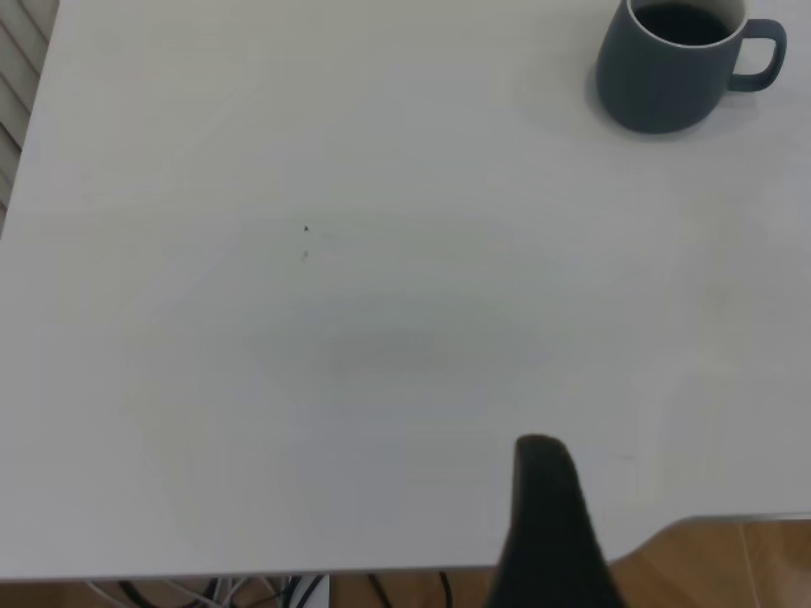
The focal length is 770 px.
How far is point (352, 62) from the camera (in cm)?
63.1
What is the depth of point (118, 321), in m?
0.534
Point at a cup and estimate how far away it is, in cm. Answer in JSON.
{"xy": [665, 69], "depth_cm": 52.1}
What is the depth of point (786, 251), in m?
0.541
